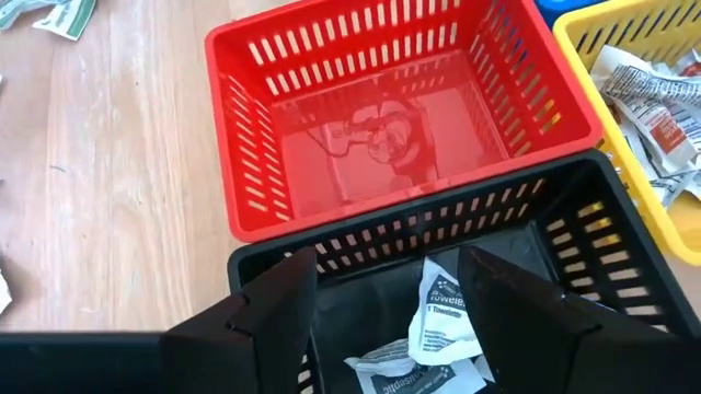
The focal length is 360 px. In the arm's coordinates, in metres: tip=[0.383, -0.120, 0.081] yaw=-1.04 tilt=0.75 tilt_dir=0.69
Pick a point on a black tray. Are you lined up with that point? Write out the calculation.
Black tray: at (570, 219)
Spot straight below the gripper: (393, 291)
Gap right in the image ≈ 0.079 m
Gap up in the image ≈ 0.026 m
Image right, in the arm's axes = (cos(yaw), sin(yaw)) = (cos(-1.04), sin(-1.04)) = (0.506, -0.862)
Image up, in the arm's axes = (-sin(yaw), cos(yaw)) = (0.862, 0.506)
Move = gap right × image right + gap up × image up = 0.079 × (0.506, -0.862) + 0.026 × (0.862, 0.506) = (0.062, -0.055) m
New position = tip + move = (0.383, -0.120) + (0.062, -0.055) = (0.445, -0.175) m
Distance to move = √(0.062² + (-0.055)²) = 0.083 m
Lined up (within 0.02 m)? 0.083 ≥ 0.02, so no
